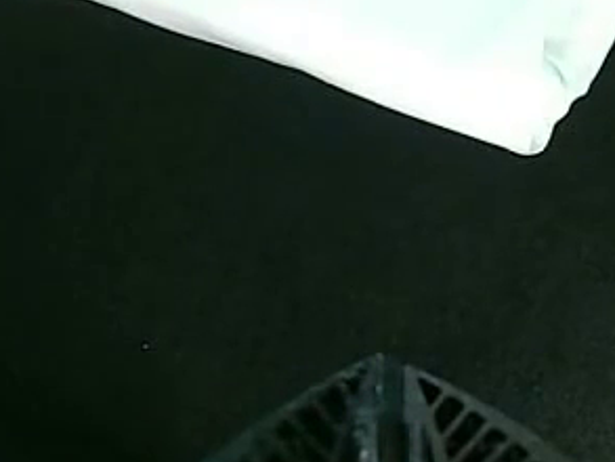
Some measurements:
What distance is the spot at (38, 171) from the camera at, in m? Approximately 0.252 m.
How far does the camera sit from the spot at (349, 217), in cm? Approximately 24.9 cm.
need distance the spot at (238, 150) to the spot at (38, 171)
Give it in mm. Approximately 49 mm.
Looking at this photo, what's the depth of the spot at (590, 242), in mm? Approximately 245 mm.
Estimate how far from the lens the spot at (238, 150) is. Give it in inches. Approximately 9.7 in.
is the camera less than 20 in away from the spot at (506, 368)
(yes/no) Yes.
